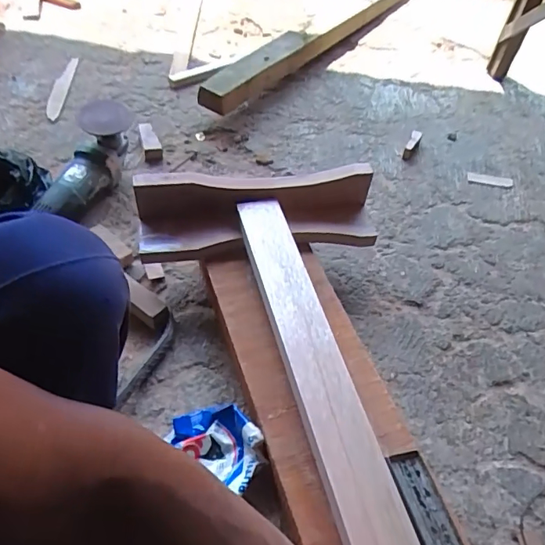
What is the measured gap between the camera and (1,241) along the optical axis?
11.21 inches

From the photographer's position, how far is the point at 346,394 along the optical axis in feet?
1.650

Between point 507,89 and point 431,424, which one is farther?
point 507,89

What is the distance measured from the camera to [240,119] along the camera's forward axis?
0.989 m

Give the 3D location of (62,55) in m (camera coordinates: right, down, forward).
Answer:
(-0.477, -0.493, 1.098)

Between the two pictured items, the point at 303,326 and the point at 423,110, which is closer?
the point at 303,326

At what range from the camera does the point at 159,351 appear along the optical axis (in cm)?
63.4

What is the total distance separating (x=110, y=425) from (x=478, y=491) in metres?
0.471

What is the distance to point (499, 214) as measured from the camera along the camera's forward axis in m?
0.861

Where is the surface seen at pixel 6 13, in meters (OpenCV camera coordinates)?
(-0.663, -0.645, 1.204)

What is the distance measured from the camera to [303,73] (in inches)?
45.68

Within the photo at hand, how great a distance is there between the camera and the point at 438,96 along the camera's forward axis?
1087 mm

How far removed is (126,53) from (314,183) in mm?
727

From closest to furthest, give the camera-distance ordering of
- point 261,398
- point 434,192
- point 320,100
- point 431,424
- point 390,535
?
point 390,535, point 261,398, point 431,424, point 434,192, point 320,100

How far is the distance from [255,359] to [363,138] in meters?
0.587

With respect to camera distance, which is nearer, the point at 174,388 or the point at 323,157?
the point at 174,388

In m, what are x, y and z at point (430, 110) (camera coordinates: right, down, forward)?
(0.337, -0.346, 1.054)

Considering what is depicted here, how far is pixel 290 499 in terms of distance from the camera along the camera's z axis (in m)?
0.489

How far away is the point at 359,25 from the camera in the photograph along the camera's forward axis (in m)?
1.247

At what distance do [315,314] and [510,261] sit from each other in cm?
40.7

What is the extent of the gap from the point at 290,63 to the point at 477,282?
641mm

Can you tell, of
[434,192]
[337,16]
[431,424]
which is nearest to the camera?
[431,424]

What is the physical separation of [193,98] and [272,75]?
0.570 feet
